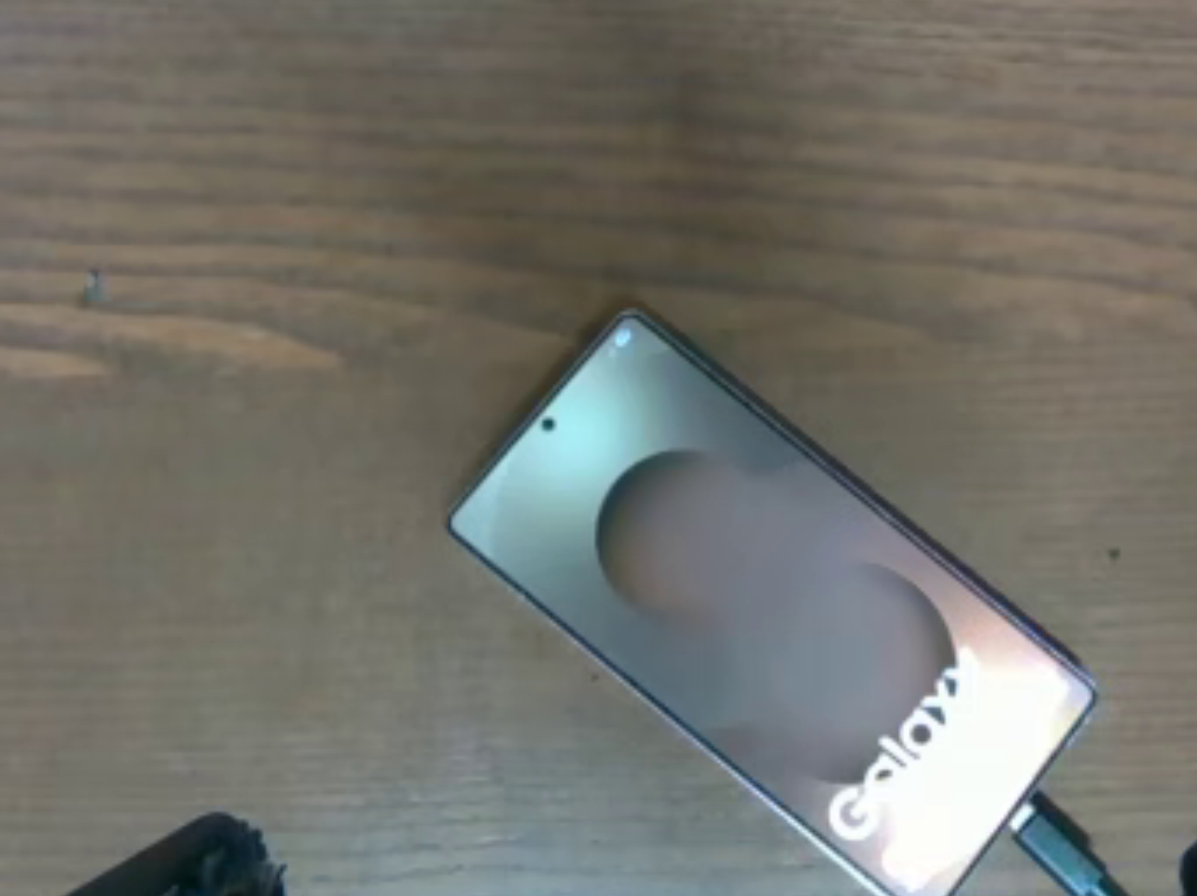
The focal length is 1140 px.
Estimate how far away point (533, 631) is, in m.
0.30
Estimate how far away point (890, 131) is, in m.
0.33
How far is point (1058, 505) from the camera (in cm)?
31.4
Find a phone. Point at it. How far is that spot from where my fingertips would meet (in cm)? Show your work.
Where the fingertips would meet: at (725, 886), depth: about 9.5 cm
Phone: at (747, 586), depth: about 29.4 cm
Ahead = object depth - fingertip depth = 29.4 - 9.5 = 19.9 cm
Right of the fingertips: about 0.4 cm
Down from the fingertips: about -0.7 cm
Total distance = sqrt(ahead^2 + right^2 + down^2) = sqrt(19.9^2 + 0.4^2 + (-0.7)^2) = 19.9 cm
